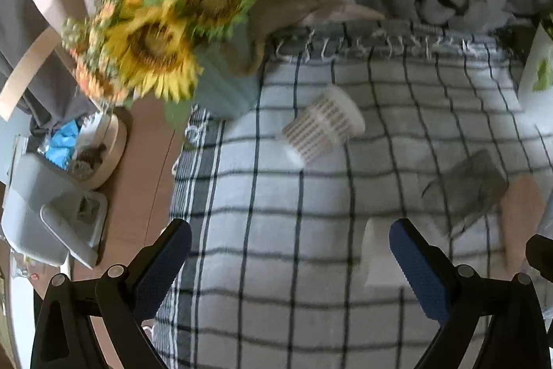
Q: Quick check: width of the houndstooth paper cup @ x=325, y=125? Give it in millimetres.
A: 58 millimetres.
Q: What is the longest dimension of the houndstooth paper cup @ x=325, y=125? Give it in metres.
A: 0.094 metres.
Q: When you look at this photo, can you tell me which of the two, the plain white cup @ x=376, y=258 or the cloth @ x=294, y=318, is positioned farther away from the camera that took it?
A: The cloth.
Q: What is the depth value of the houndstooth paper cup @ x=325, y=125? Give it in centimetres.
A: 26.5 centimetres.
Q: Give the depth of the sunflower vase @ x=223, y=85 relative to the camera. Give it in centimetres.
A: 30.1 centimetres.
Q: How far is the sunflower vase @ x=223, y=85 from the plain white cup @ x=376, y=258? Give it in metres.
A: 0.267 metres.
